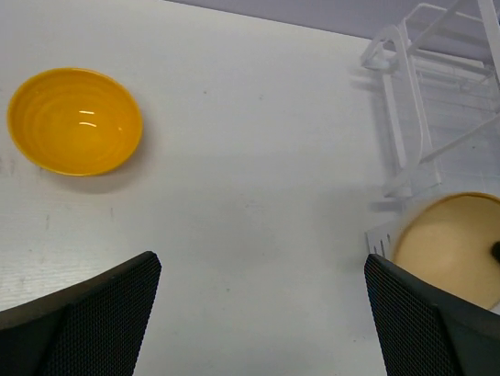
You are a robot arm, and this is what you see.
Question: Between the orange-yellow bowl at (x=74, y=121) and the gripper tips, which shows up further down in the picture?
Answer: the gripper tips

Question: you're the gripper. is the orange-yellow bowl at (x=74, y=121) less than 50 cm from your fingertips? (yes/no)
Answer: yes

